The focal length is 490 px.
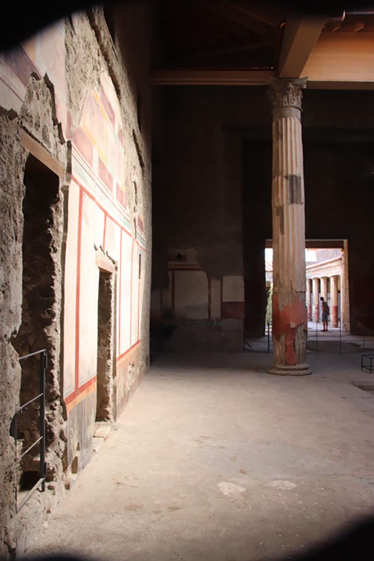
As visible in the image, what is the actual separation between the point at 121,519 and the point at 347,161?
58.0 feet

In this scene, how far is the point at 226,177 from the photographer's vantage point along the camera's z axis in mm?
13667

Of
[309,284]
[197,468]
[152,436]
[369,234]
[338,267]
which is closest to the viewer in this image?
[197,468]

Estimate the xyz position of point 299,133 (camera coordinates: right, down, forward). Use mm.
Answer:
(2239, -2910, 9771)

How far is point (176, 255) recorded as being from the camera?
13.5 m

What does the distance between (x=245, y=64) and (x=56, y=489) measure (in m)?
12.6

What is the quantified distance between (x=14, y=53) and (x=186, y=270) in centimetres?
1112

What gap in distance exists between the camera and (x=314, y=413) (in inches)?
237

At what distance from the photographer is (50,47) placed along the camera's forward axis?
3.00 meters

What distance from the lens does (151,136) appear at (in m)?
10.1

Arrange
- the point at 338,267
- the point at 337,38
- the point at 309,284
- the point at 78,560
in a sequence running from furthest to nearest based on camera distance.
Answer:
the point at 309,284 > the point at 338,267 > the point at 337,38 > the point at 78,560

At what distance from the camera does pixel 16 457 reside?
2443 millimetres

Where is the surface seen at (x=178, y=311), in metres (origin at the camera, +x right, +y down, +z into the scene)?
(-0.24, 0.83, 13.36)

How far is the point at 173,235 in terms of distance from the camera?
13546 millimetres

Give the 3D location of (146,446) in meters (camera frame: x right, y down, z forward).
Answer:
(-0.38, 1.56, 4.60)

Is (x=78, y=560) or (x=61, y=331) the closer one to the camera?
(x=78, y=560)

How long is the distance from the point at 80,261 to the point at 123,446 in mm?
1863

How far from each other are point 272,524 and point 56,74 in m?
3.10

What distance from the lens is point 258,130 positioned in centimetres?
1454

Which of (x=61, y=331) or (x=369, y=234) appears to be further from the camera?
(x=369, y=234)

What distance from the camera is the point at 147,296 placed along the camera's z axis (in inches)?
368

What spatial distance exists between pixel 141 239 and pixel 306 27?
4274mm
